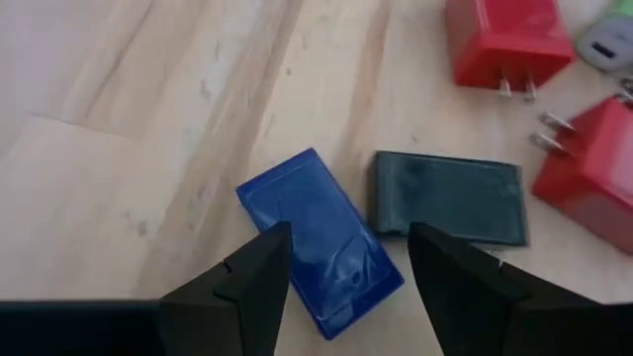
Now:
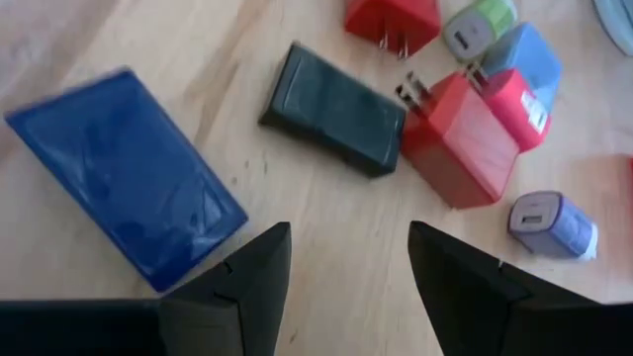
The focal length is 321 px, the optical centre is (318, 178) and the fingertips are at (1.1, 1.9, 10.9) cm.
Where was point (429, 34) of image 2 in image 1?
[559, 64]
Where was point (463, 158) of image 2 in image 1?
[632, 204]
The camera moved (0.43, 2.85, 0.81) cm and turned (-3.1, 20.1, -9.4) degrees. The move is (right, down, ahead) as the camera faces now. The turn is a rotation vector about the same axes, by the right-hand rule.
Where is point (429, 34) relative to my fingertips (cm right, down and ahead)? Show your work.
In image 1: (559, 64)
Lens distortion: small
Without the rotation = (559, 64) rotated by (3.1, -20.1, 9.4) degrees = (431, 92)
Parallax in y = 92 - 34 = 58 px
Pixels from centre = 92 - 178 = -86 px
Depth = (focal length * move down - pixels from centre * move ahead) / parallax = (321 * 2.85 - (-86) * 0.81) / 58 = (914.85 - (-69.66)) / 58 = 984.51 / 58 = 17.0 cm
Right of the camera = (x - centre x) * depth / focal length = (429 - 318) * 17.0 / 321 = 5.9 cm
Down from the camera = (y - centre y) * depth / focal length = (34 - 178) * 17.0 / 321 = -7.6 cm
Offset = (right, down, depth) - fingertips = (5.9, -7.6, 17.0) - (1.1, 1.9, 10.9) = (4.8, -9.5, 6.1) cm
Between the fingers? no
